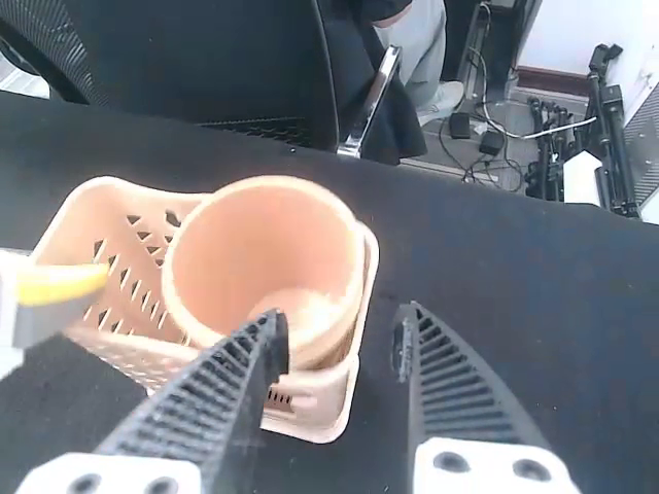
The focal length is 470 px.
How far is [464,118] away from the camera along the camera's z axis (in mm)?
1519

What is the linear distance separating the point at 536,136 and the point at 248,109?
1.179 meters

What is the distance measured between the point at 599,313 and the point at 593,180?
0.956 meters

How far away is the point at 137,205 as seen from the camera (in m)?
0.256

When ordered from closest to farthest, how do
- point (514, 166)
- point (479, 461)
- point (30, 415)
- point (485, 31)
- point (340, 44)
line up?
point (479, 461), point (30, 415), point (340, 44), point (514, 166), point (485, 31)

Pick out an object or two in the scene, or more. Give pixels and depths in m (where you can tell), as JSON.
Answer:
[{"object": "cup", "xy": [258, 258]}, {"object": "table", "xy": [494, 279], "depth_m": 0.359}]

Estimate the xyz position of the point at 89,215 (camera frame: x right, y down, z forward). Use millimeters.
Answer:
(-120, -13, 241)

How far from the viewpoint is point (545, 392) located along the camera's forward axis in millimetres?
313

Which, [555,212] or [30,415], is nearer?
[30,415]

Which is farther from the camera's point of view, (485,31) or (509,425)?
(485,31)

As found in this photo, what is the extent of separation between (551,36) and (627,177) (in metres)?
0.722

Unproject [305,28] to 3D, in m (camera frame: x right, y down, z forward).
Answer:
(-0.018, -0.206, 0.457)

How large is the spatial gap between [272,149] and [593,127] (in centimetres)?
121.9

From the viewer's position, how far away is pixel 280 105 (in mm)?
554

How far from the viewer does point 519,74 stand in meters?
1.666

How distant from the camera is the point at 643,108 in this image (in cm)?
117.5

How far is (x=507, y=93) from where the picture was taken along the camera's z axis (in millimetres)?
1612

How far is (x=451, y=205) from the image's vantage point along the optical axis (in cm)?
39.8
